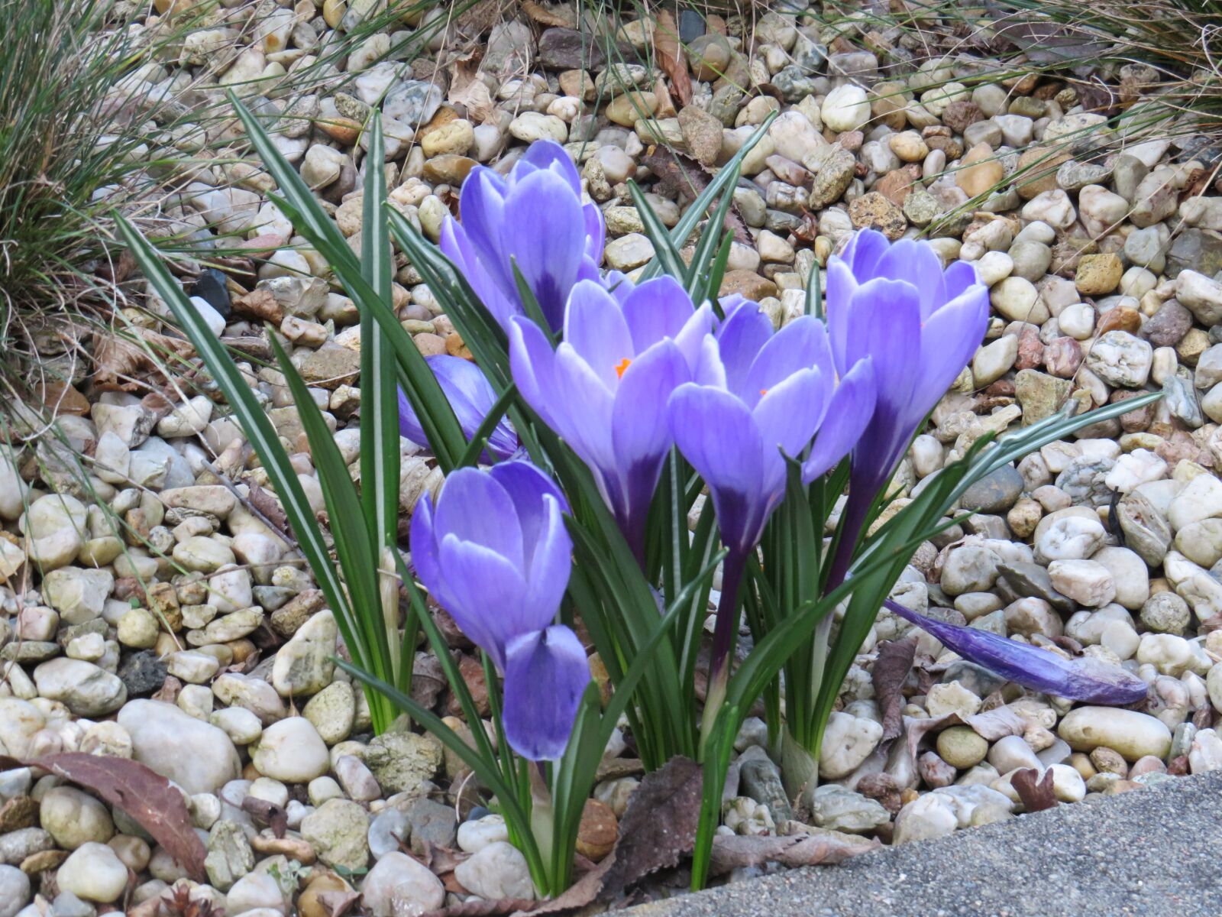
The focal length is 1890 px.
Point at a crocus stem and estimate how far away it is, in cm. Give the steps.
Location: (722, 639)
Edge pixels: (703, 745), (737, 552)
Apparent span = sqrt((737 - 703)^2 + (745 - 552)^2) = 196 px
True span ≈ 4.1 cm
Depth = focal length * true span / apparent span = 1890 * 4.1 / 196 = 39.5 cm
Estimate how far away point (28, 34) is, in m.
0.549
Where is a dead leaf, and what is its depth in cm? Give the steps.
Location: (781, 851)
Edge pixels: (712, 853), (880, 845)
Apparent span = sqrt((880 - 712)^2 + (853 - 845)^2) = 168 px
True span ≈ 3.5 cm
Depth = focal length * true span / apparent span = 1890 * 3.5 / 168 = 39.4 cm
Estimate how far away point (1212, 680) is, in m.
0.472
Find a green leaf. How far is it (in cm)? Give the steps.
Location: (260, 440)
Edge pixels: (120, 217), (373, 708)
Apparent span = sqrt((373 - 120)^2 + (708 - 217)^2) = 552 px
True span ≈ 12.4 cm
Depth = focal length * true span / apparent span = 1890 * 12.4 / 552 = 42.5 cm
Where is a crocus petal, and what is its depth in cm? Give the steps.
Location: (1032, 664)
Edge pixels: (884, 603), (1142, 698)
Apparent span = sqrt((1142 - 884)^2 + (698 - 603)^2) = 275 px
True span ≈ 6.8 cm
Depth = focal length * true span / apparent span = 1890 * 6.8 / 275 = 46.7 cm
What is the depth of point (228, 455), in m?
0.535
